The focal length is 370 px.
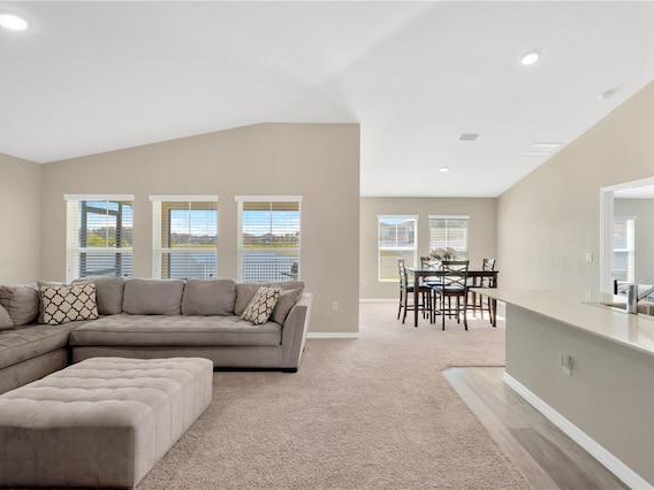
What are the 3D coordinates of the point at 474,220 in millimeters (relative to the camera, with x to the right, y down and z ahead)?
(3253, -543, 7971)

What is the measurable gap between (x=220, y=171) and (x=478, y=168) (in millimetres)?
4291

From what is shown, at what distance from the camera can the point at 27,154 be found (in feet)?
15.7

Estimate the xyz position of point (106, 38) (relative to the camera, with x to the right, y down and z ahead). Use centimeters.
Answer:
(-169, -159, 287)

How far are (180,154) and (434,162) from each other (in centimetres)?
395

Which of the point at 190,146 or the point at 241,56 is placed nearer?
the point at 241,56

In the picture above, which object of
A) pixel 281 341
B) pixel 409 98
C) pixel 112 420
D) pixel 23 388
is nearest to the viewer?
pixel 112 420

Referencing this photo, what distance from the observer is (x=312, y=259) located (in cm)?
491

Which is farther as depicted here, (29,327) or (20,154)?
(20,154)

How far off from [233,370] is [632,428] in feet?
9.83

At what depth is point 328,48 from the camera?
3.25 m

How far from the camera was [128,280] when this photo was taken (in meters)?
4.24

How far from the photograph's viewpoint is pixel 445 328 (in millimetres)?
5400

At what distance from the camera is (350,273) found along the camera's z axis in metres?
4.84

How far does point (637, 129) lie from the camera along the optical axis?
4.12 metres

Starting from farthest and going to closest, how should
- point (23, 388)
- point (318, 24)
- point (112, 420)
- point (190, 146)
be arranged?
point (190, 146)
point (318, 24)
point (23, 388)
point (112, 420)

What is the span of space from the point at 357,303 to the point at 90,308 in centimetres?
303

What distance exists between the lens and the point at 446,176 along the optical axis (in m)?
6.72

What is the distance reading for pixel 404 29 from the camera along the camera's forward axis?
3055 millimetres

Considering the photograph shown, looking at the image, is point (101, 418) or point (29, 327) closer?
point (101, 418)

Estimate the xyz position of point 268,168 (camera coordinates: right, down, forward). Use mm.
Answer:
(-778, -1031, 4970)

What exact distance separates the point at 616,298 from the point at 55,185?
6482 mm

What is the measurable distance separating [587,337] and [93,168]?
583cm
